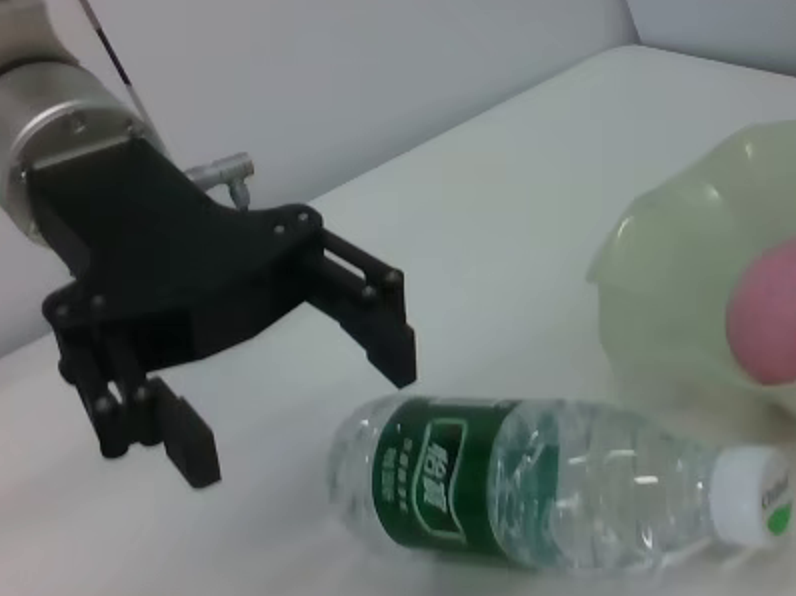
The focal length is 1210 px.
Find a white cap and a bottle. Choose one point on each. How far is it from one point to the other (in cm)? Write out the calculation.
White cap: pixel (749, 475), depth ≈ 38.9 cm
Bottle: pixel (539, 485), depth ≈ 41.7 cm
Difference across the image ≈ 6.7 cm
Depth difference = 41.7 - 38.9 = 2.8 cm
Total distance = √(difference across the image² + depth difference²) = √(6.7² + 2.8²) = 7.3 cm
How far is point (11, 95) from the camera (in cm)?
42.6
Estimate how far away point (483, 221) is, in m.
0.76
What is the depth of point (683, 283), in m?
0.55
